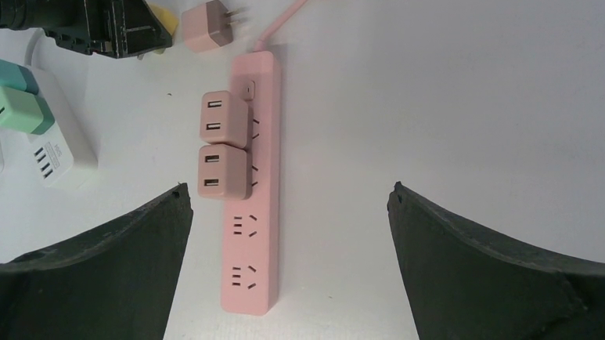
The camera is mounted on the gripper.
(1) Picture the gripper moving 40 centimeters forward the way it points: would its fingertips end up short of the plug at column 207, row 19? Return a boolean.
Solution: false
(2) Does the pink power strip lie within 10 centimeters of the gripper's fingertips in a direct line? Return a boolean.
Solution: false
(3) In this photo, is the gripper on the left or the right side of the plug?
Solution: right
